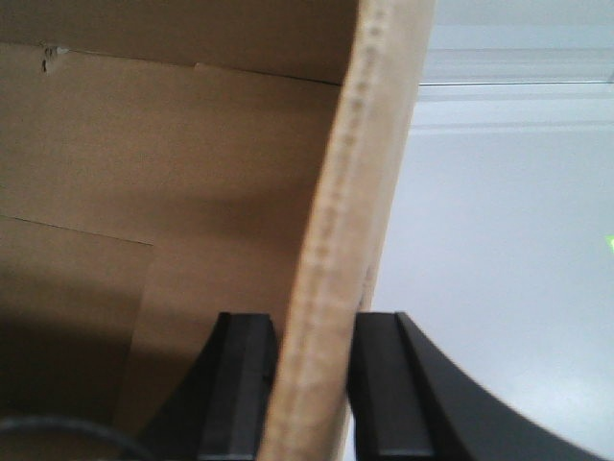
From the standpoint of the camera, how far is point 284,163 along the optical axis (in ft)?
1.068

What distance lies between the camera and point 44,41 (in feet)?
1.106

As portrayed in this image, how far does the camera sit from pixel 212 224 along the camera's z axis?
32.1cm

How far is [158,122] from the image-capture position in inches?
13.22

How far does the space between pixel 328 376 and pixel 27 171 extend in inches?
13.12

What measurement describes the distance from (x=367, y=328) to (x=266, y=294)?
22.5 centimetres

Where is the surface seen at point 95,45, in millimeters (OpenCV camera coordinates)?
(-145, -116, 329)

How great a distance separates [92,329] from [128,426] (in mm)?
67

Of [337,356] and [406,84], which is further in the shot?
[406,84]

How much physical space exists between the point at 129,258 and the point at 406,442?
0.285 meters

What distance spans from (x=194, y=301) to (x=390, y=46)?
26.3 centimetres

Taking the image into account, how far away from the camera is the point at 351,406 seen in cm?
9.3

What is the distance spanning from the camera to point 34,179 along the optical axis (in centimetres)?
33.9

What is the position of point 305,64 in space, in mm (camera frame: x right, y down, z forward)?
(0, -94, 299)

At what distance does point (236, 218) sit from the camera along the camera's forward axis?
0.321m

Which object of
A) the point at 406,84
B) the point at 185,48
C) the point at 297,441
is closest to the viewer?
the point at 297,441

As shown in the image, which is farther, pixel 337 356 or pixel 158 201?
pixel 158 201

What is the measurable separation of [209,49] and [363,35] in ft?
0.813

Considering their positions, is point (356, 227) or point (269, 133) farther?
point (269, 133)

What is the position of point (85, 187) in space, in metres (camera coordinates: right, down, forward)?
(-0.154, -0.019, 0.333)

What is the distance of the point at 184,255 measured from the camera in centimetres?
32.0

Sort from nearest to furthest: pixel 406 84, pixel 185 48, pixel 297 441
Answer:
pixel 297 441 < pixel 406 84 < pixel 185 48

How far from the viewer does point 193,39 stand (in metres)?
0.295
